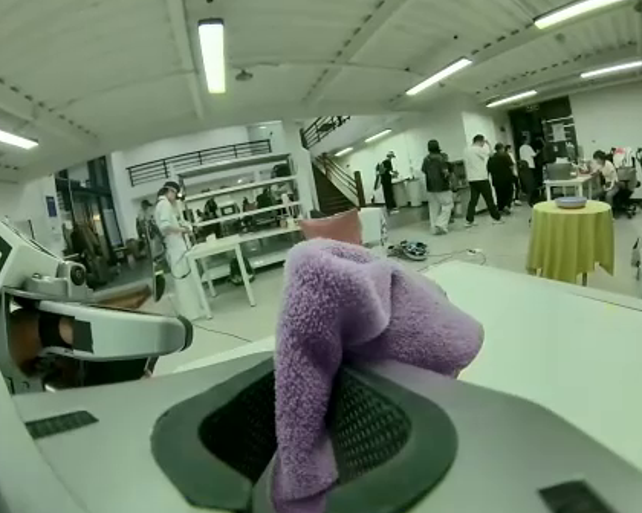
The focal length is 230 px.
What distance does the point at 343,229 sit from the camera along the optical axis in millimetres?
2256

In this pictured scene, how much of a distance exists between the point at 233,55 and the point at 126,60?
3.976 feet

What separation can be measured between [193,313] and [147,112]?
10.064ft

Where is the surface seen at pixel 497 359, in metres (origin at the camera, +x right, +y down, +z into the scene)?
(0.269, 0.161, 0.292)

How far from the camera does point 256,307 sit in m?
2.485

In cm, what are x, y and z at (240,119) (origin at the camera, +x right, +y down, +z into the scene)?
(-142.8, -243.6, 357.5)

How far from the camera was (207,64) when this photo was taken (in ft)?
5.429

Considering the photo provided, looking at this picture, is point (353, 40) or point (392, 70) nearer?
point (353, 40)

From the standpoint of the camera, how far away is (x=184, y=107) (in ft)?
9.402

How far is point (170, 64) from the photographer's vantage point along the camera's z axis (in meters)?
1.790

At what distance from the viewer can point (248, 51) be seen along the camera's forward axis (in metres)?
2.035

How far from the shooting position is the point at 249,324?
2161mm

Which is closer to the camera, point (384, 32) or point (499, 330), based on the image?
point (499, 330)

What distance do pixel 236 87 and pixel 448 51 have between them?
3262mm

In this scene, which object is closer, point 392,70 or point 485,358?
point 485,358

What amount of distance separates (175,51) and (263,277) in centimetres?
309.4

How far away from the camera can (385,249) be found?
138.02 inches
